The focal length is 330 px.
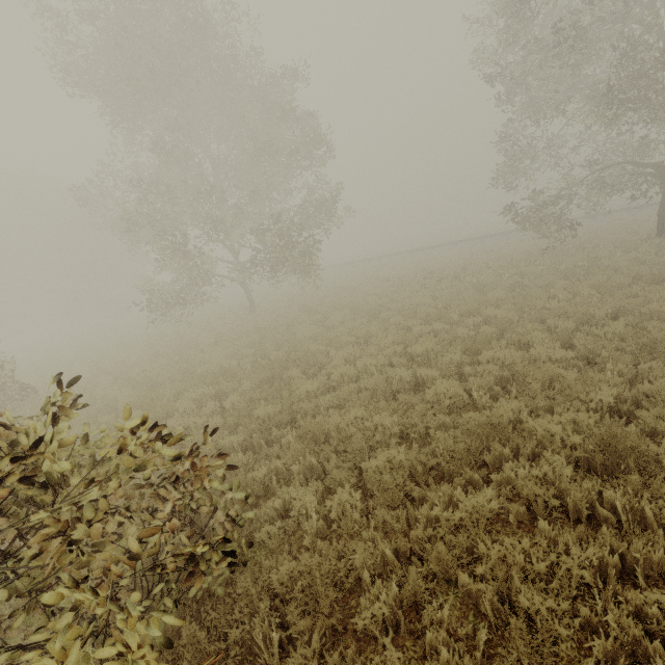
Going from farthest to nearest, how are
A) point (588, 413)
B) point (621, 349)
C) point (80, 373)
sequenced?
point (80, 373)
point (621, 349)
point (588, 413)

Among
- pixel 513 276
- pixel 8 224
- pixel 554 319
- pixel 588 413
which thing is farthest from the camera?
pixel 8 224

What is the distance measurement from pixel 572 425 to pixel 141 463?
543 centimetres

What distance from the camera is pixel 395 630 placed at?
3311 mm

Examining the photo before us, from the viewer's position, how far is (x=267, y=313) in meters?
19.8

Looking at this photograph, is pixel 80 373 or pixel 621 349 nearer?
pixel 621 349

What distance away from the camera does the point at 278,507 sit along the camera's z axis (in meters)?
4.98

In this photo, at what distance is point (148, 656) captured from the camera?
2.17 m

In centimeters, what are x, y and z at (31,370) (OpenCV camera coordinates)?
(-1715, 216, 1895)

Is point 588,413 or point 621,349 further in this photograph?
point 621,349

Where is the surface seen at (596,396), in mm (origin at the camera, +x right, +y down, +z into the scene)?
(4269, 1032, 5367)

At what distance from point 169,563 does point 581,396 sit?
6.23 m

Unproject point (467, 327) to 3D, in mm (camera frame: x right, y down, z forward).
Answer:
(3860, -134, 9539)

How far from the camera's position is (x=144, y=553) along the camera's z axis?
7.55 ft

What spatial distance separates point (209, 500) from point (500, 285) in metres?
13.3

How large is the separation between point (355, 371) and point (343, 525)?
4305mm

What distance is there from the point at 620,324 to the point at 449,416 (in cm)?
468

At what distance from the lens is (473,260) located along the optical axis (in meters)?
21.3

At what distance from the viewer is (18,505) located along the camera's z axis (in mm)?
2602

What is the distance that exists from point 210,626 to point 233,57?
817 inches

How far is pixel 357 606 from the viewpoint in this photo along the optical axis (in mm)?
3600

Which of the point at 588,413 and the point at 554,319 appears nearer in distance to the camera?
the point at 588,413

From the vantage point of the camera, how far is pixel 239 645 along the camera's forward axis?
335 centimetres
